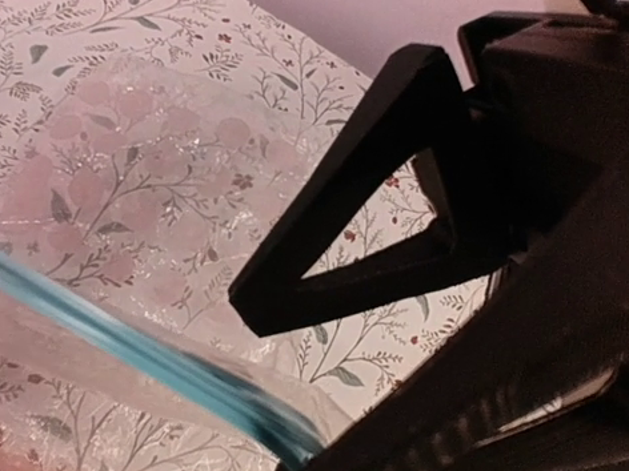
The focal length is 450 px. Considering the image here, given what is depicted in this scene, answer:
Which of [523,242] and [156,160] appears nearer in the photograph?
[523,242]

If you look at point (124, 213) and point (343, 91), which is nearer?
point (124, 213)

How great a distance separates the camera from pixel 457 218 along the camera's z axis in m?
0.11

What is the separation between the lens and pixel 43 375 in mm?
241

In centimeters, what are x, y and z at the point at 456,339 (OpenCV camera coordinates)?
(1.7, 1.2, 5.1)

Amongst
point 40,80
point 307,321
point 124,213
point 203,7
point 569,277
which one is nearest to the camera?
point 569,277

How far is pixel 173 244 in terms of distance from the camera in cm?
32.8

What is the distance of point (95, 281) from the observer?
0.29 m

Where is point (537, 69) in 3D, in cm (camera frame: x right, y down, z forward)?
(4.1, -3.1, 7.4)

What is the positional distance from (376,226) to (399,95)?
13.00 inches

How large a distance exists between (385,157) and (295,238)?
0.090ft

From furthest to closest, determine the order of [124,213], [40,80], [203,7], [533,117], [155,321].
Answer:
1. [203,7]
2. [40,80]
3. [124,213]
4. [155,321]
5. [533,117]

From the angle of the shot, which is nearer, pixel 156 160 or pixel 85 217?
pixel 85 217

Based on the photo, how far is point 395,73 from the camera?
102 millimetres

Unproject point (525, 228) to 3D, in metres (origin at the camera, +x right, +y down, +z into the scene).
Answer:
(0.057, -0.002, 0.115)

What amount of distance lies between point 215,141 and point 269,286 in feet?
1.04

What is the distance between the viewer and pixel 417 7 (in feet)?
1.71

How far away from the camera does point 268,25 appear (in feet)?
1.74

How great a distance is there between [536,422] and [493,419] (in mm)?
29

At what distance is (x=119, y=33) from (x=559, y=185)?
0.46 m

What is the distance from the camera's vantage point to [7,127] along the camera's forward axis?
31.3 cm

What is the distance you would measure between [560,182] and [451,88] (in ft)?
0.11

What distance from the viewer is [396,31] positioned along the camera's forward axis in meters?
0.55
